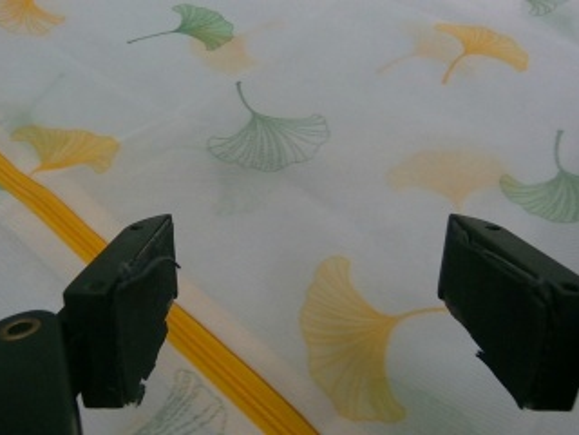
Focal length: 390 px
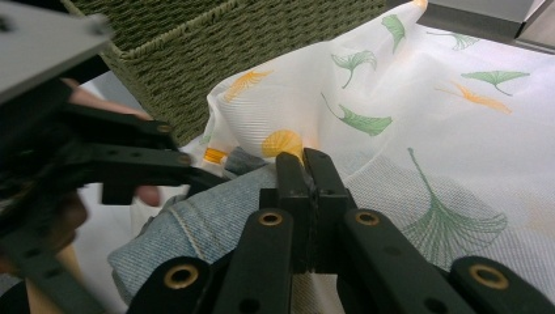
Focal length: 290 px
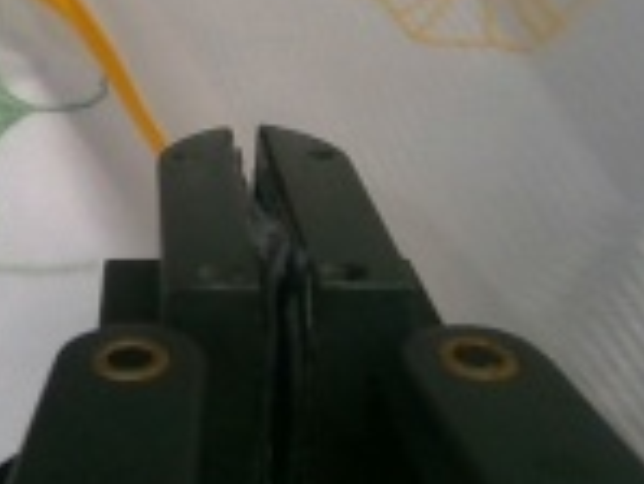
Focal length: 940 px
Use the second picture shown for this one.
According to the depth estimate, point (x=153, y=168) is 0.139 m from the camera.
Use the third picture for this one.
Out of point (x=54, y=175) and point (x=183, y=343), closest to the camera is point (x=183, y=343).
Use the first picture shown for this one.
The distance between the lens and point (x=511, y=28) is 0.252 m.
